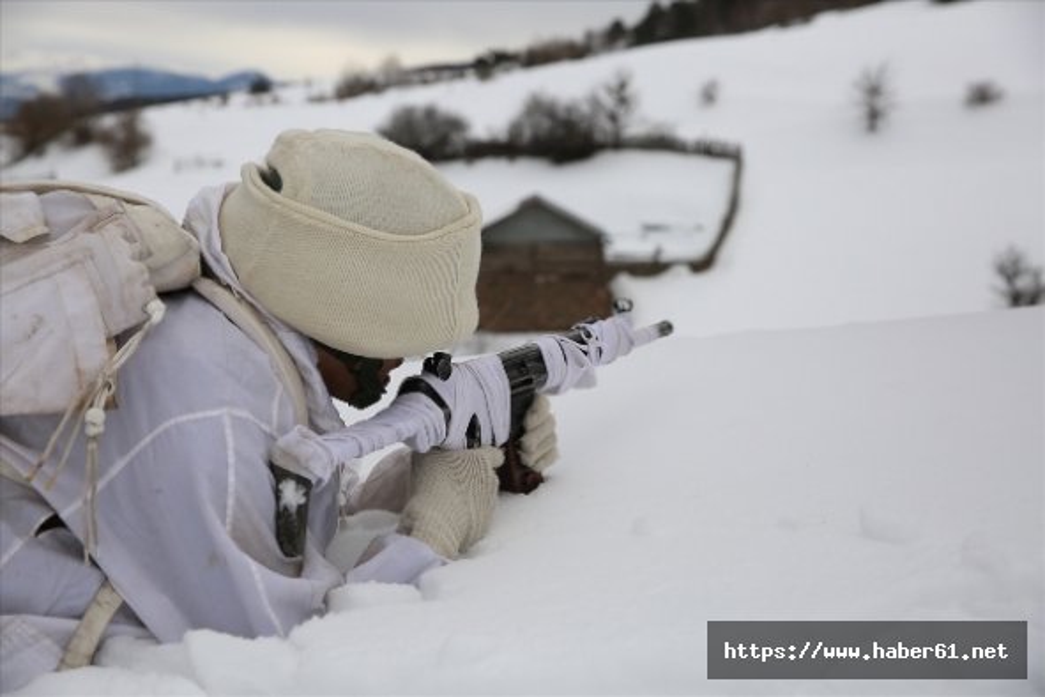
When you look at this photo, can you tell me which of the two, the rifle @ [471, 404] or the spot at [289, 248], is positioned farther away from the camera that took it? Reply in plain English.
I think the rifle @ [471, 404].
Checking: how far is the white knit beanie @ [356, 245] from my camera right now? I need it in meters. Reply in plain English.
1.4 m from the camera.
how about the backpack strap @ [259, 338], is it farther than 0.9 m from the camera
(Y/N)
Y
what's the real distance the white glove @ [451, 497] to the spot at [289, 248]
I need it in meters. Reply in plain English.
Straight line: 0.3 m.
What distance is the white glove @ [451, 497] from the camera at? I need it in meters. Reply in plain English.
I'd estimate 1.6 m.
